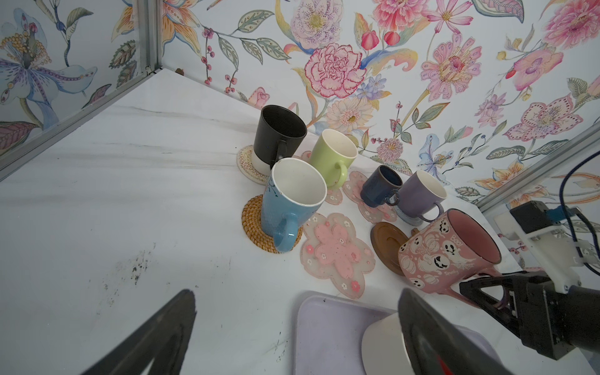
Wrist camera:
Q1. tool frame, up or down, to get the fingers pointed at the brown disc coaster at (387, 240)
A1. Down

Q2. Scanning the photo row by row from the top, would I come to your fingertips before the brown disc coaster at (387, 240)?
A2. No

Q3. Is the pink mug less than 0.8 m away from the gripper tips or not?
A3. Yes

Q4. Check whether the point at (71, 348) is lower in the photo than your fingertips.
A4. Yes

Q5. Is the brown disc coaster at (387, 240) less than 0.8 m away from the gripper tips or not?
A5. Yes

